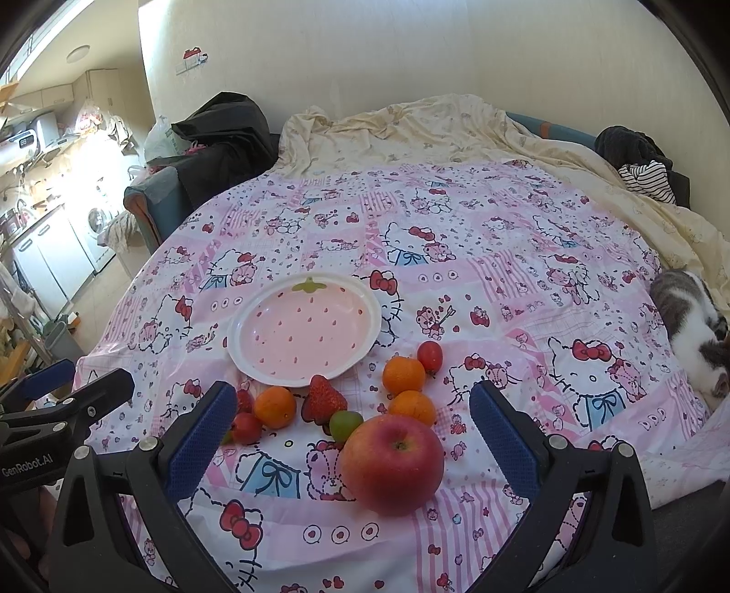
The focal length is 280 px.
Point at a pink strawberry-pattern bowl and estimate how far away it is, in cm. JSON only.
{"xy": [305, 326], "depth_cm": 37.6}
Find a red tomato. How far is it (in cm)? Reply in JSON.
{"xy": [429, 355], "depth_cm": 28.6}
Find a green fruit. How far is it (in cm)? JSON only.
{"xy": [343, 421], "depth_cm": 23.2}
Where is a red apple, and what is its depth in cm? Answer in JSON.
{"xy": [391, 460], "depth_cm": 16.7}
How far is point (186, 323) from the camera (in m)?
0.39
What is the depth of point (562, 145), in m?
0.66
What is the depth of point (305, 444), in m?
0.23
